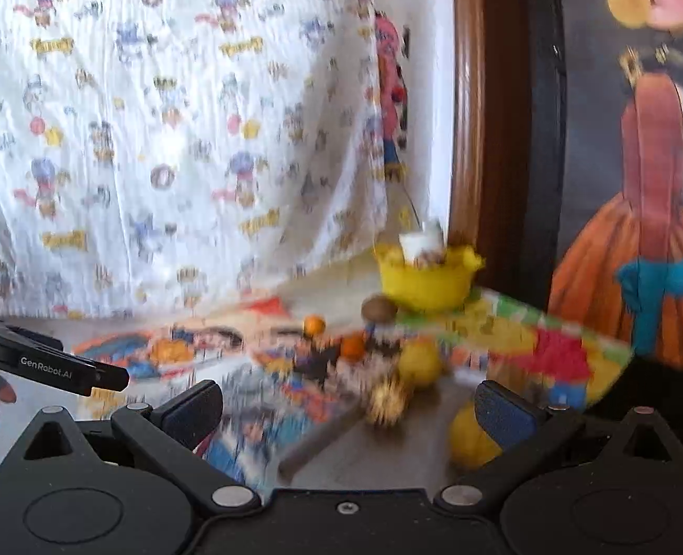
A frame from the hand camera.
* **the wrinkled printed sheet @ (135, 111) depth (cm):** 46
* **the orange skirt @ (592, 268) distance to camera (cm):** 78
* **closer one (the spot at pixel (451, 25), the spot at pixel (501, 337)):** spot at pixel (501, 337)
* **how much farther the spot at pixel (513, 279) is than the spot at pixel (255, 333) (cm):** 33
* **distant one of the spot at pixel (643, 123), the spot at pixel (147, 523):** spot at pixel (643, 123)
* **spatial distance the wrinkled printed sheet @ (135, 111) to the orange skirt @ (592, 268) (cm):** 96
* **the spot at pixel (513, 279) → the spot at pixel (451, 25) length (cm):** 64
